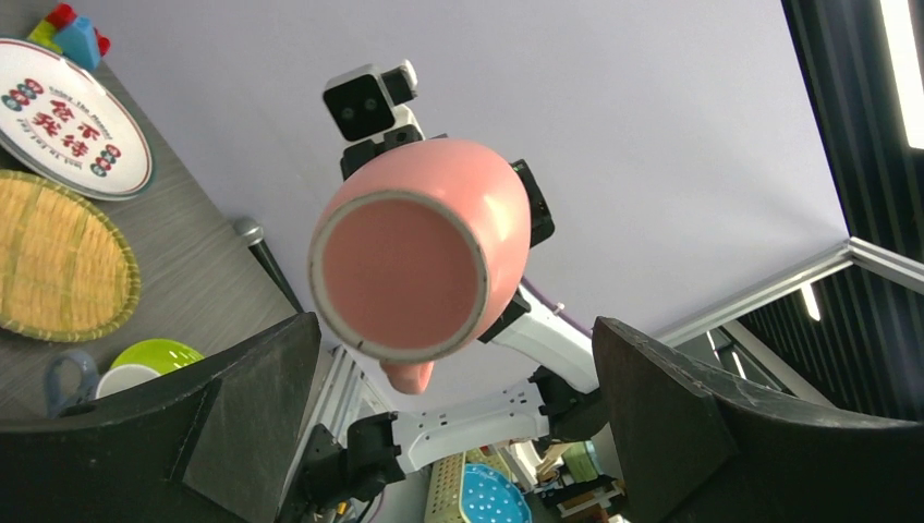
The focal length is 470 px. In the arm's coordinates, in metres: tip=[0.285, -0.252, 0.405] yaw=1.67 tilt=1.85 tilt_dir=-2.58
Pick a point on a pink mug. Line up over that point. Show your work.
Pink mug: at (418, 251)
Spot straight below the gripper: (452, 320)
Error right in the picture: about -0.027 m
Error up in the picture: about -0.004 m
Picture right, in the arm's axes = (cos(yaw), sin(yaw)) = (cos(1.67), sin(1.67)) = (-0.099, 0.995)
Picture up, in the arm's axes = (-sin(yaw), cos(yaw)) = (-0.995, -0.099)
Move = error right * picture right + error up * picture up = -0.027 * (-0.099, 0.995) + (-0.004) * (-0.995, -0.099) = (0.007, -0.026) m
Goal = tip + move = (0.285, -0.252) + (0.007, -0.026) = (0.292, -0.278) m
Distance to move = sqrt(0.007^2 + (-0.026)^2) = 0.027 m
Lined up before moving (within 0.02 m)? 0.027 >= 0.02, so no
